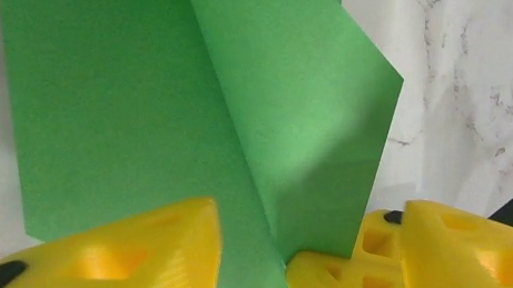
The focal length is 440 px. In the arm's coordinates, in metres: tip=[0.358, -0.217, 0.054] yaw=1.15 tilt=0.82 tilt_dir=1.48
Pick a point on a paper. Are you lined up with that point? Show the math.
Paper: at (186, 62)
Going straight down, the gripper lands at: (208, 161)
Error right in the picture ≈ -0.004 m
Error up in the picture ≈ 0.029 m
Picture right, in the arm's axes = (cos(yaw), sin(yaw)) = (cos(1.15), sin(1.15)) = (0.408, 0.913)
Picture up, in the arm's axes = (-sin(yaw), cos(yaw)) = (-0.913, 0.408)
Move = error right × picture right + error up × picture up = -0.004 × (0.408, 0.913) + 0.029 × (-0.913, 0.408) = (-0.028, 0.008) m
Target = tip + move = (0.358, -0.217) + (-0.028, 0.008) = (0.330, -0.209) m
Length of the move = √((-0.028)² + 0.008²) = 0.029 m
Lined up (within 0.02 m)? 0.029 ≥ 0.02, so no
